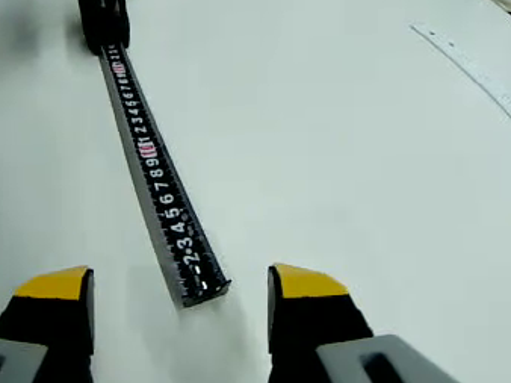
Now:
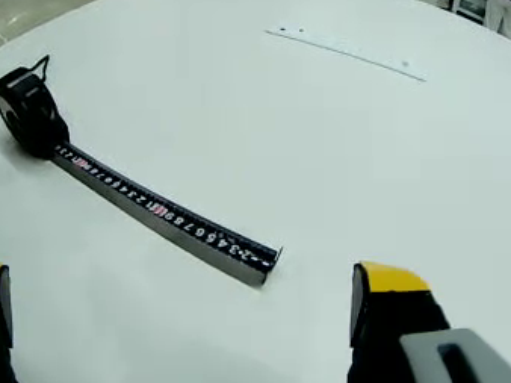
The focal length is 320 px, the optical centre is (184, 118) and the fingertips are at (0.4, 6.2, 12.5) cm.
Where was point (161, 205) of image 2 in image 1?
[154, 146]
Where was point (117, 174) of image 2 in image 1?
[140, 95]
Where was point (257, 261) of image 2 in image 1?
[197, 276]
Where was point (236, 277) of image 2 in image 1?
[165, 282]
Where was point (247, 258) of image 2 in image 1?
[189, 263]
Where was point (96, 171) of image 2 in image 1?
[124, 82]
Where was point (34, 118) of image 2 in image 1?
[93, 5]
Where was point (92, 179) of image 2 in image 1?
[115, 88]
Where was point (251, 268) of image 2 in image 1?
[182, 279]
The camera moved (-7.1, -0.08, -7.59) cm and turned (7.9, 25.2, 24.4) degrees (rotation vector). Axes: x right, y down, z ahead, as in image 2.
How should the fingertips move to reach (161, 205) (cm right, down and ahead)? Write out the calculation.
Match in image 1: (154, 146)
Lens distortion: small
With the camera's turn undone = (154, 146) rotated by (-7.9, -25.2, -24.4) degrees = (25, 243)
Shift in x = 25 - 161 = -136 px
Pixels from centre = 25 - 184 = -159 px
Depth = (focal length * move right - pixels from centre * move ahead) / shift = (320 * (-7.1) - (-159) * (-7.59)) / (-136) = (-2272 - 1206.81) / (-136) = -3478.81 / (-136) = 25.6 cm
Right of the camera ~ -1.9 cm
Down from the camera ~ 7.1 cm
Offset = (right, down, depth) - fingertips = (-1.9, 7.1, 25.6) - (0.4, 6.2, 12.5) = (-2.3, 0.9, 13.1) cm
Between the fingers? no
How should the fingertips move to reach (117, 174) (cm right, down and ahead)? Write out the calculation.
Match in image 1: (140, 95)
Lens distortion: small
With the camera's turn undone = (140, 95) rotated by (-7.9, -25.2, -24.4) degrees = (-17, 196)
Shift in x = -17 - 117 = -134 px
Pixels from centre = -17 - 184 = -201 px
Depth = (focal length * move right - pixels from centre * move ahead) / shift = (320 * (-7.1) - (-201) * (-7.59)) / (-134) = (-2272 - 1525.59) / (-134) = -3797.59 / (-134) = 28.3 cm
Right of the camera ~ -6.1 cm
Down from the camera ~ 5.1 cm
Offset = (right, down, depth) - fingertips = (-6.1, 5.1, 28.3) - (0.4, 6.2, 12.5) = (-6.5, -1.1, 15.8) cm
Between the fingers? no
